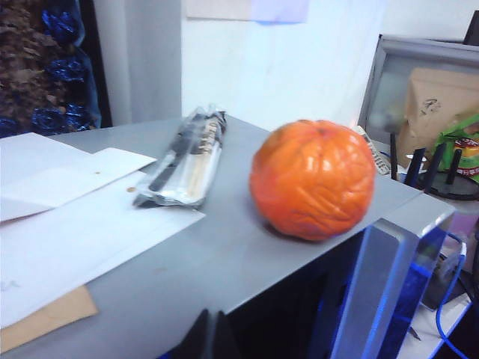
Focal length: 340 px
Determine the physical width of the orange located at column 312, row 180. A rough figure will do. Answer in a sentence.
Answer: It measures about 72 mm.
Please identify which of the orange located at column 312, row 180 and the wrapped chopstick packet located at column 186, row 152 is nearest the camera. Tell me briefly.
Answer: Closer: the orange
I want to know how far the microwave located at column 247, row 254 is from the camera. A rough figure will do. Tell me briefly.
Answer: About 199 mm.
